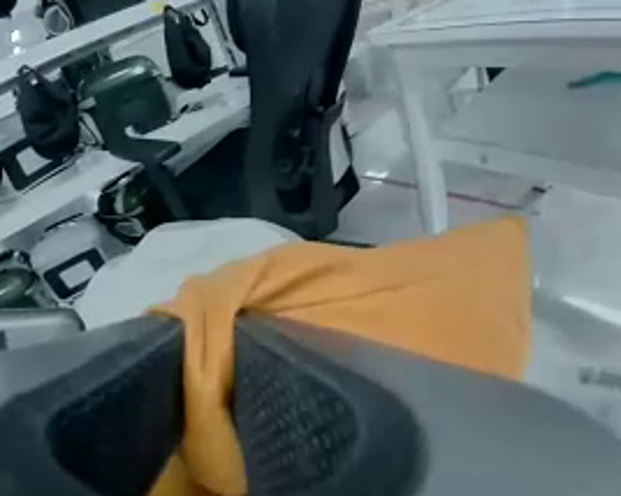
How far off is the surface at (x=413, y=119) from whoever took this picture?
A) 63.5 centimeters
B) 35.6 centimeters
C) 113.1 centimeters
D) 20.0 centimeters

A

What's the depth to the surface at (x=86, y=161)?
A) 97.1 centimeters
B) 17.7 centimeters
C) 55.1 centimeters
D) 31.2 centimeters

A

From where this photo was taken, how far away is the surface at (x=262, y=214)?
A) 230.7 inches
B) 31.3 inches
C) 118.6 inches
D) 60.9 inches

B

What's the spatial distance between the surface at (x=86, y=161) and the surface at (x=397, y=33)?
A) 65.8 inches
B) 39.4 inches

B

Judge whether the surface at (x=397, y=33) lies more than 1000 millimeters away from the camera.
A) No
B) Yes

A

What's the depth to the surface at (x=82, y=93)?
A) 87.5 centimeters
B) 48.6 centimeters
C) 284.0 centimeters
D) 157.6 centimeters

A

